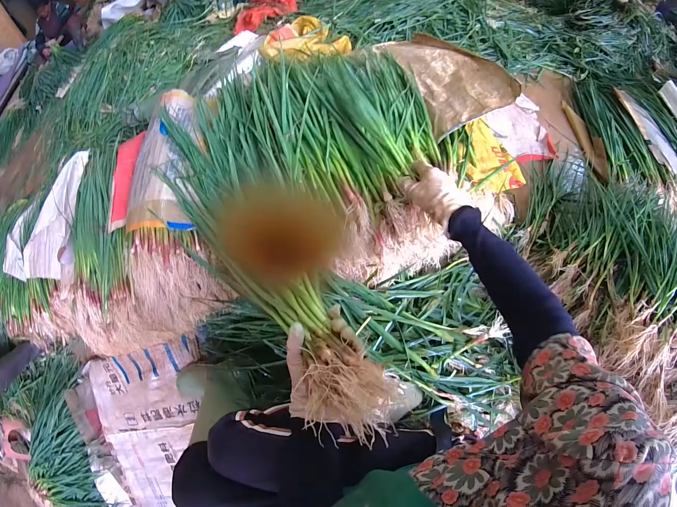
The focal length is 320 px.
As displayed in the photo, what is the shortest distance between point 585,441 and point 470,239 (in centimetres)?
31.9

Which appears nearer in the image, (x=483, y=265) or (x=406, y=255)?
(x=483, y=265)

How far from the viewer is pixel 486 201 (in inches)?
26.37

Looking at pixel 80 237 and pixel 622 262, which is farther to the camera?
pixel 80 237

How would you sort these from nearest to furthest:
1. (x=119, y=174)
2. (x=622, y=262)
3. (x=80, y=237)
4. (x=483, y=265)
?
(x=483, y=265) → (x=622, y=262) → (x=80, y=237) → (x=119, y=174)

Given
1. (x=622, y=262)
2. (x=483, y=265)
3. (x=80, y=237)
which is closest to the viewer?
(x=483, y=265)

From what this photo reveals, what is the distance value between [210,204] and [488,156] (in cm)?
68.6

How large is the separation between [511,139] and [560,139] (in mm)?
252

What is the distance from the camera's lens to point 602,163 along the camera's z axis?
0.814m

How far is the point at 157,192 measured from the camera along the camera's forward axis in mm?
617

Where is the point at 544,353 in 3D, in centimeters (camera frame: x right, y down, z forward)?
(20.2, 10.1, 25.2)

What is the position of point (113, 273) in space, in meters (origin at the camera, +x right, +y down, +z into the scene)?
(-0.561, 0.053, 0.638)

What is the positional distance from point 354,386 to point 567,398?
21.9 cm

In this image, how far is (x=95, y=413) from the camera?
28.74 inches

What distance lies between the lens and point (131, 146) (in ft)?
2.638

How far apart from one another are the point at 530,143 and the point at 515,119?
4.28 inches

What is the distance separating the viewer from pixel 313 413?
349 mm

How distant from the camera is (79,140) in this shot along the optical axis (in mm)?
1162

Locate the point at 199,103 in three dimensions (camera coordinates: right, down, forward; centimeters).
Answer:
(-37.5, -39.5, 71.1)

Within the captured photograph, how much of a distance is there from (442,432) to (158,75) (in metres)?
1.726

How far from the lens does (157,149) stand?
2.148 ft

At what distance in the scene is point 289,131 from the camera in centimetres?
62.2
